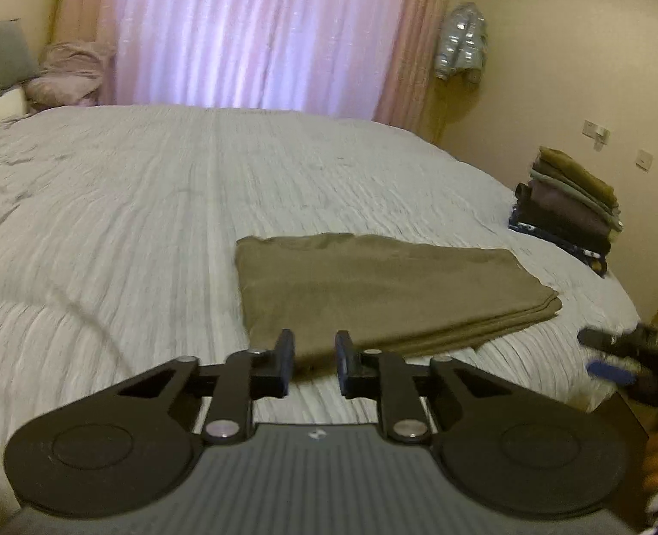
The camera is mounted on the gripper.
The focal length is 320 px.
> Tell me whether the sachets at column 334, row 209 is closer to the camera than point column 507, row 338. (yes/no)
This photo doesn't show any sachets.
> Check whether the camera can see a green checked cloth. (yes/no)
no
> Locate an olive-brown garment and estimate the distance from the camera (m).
column 388, row 290, 0.322 meters
